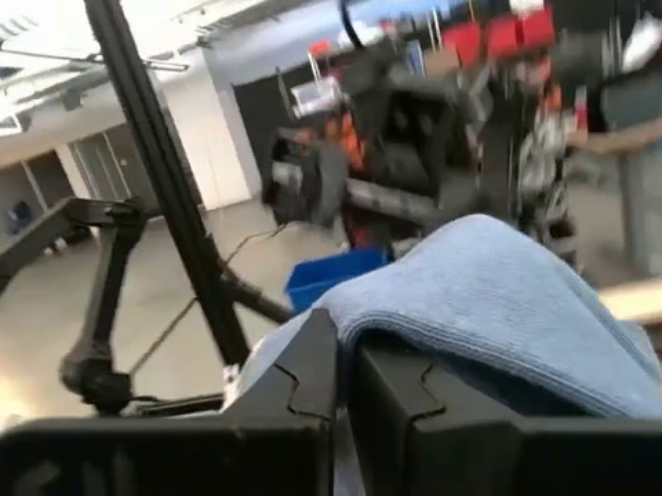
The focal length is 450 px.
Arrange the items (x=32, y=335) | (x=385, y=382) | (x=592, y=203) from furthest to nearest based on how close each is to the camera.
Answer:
(x=32, y=335), (x=592, y=203), (x=385, y=382)

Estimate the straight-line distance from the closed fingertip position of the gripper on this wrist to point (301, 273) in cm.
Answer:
252.5

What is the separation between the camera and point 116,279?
673 millimetres

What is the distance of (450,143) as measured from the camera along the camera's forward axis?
0.309 meters

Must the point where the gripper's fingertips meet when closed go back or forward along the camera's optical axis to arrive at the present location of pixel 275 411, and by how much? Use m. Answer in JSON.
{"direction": "back", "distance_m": 0.051}

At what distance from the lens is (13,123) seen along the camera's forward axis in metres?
4.723

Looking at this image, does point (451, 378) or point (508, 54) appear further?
point (508, 54)

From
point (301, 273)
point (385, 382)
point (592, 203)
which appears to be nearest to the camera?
point (385, 382)

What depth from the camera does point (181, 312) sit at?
11.752 ft

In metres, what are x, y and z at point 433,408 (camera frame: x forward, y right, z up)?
(0.060, 0.013, -0.021)

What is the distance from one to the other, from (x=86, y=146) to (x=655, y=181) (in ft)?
18.262

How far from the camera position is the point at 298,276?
2.617 m

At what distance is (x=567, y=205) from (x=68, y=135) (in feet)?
16.955

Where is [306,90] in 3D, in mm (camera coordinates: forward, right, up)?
(2566, -145, 910)

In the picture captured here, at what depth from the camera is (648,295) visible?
2.232ft

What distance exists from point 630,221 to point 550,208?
22.22 inches

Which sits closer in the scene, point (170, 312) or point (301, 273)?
point (301, 273)

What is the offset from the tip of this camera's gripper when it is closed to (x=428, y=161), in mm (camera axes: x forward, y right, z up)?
(203, 65, 78)

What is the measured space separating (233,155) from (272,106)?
1.096m

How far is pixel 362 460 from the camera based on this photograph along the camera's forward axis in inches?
3.29

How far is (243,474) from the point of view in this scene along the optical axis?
34 millimetres

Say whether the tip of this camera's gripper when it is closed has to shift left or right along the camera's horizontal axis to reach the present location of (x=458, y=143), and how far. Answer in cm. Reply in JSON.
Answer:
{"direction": "right", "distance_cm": 8.6}

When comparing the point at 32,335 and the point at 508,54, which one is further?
the point at 32,335

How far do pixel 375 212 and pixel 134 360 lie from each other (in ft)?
10.112

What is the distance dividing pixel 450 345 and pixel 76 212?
28.57 inches

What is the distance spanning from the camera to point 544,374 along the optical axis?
8.2 cm

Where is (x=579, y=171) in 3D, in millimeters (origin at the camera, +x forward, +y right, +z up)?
(3773, 1998, 618)
